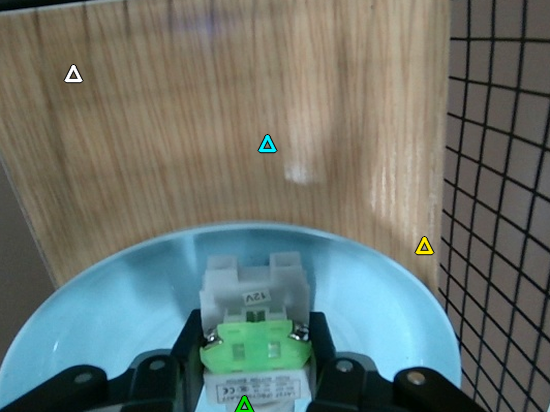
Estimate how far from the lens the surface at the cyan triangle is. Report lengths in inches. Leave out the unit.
5.5
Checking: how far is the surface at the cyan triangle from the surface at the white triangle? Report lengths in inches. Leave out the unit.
2.6
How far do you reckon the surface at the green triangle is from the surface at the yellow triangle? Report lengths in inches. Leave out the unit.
3.7
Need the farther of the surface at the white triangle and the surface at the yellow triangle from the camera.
surface at the yellow triangle
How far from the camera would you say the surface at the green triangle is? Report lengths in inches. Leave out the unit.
5.7
